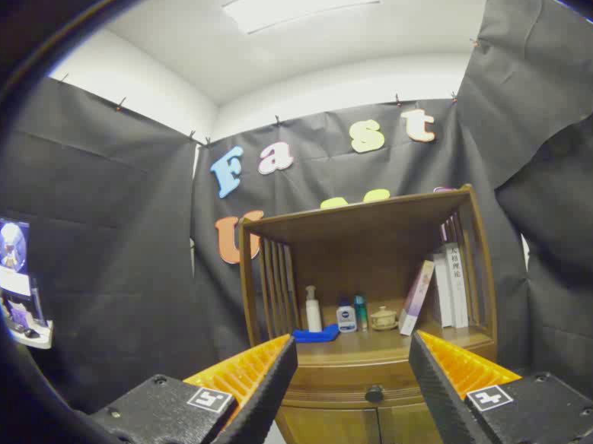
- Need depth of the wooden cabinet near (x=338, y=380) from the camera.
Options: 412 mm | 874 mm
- 412 mm
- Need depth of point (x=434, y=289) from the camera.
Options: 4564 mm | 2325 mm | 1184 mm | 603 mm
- 603 mm
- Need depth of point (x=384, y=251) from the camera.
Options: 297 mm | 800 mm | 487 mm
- 800 mm
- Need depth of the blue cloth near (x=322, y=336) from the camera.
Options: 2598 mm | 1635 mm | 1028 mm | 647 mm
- 647 mm
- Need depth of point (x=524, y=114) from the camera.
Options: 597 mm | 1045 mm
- 597 mm
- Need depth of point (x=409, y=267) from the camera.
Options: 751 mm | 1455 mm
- 751 mm
